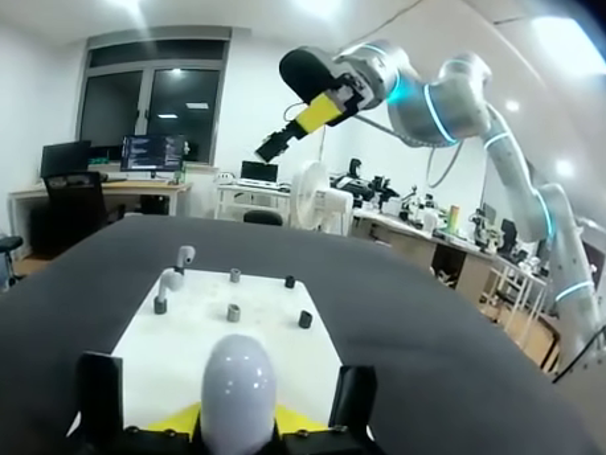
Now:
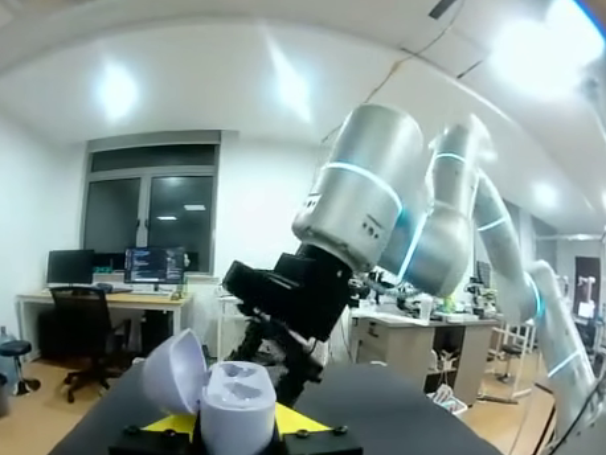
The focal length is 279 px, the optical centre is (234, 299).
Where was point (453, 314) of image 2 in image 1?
[455, 237]
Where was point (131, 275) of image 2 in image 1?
[128, 163]
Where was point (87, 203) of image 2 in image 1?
[85, 97]
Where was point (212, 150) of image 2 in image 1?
[221, 45]
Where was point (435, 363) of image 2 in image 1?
[433, 278]
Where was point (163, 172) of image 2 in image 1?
[167, 65]
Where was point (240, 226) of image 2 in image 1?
[244, 119]
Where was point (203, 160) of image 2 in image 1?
[210, 55]
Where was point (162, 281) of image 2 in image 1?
[159, 168]
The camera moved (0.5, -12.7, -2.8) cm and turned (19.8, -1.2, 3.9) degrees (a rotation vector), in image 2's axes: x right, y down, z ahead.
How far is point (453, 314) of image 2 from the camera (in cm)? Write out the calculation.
Same point in image 1: (455, 237)
Lens distortion: too large to triangulate
Estimated depth ≈ 147.9 cm
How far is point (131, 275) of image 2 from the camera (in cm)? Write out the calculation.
Same point in image 1: (128, 163)
Lens distortion: too large to triangulate
Estimated depth ≈ 247.0 cm
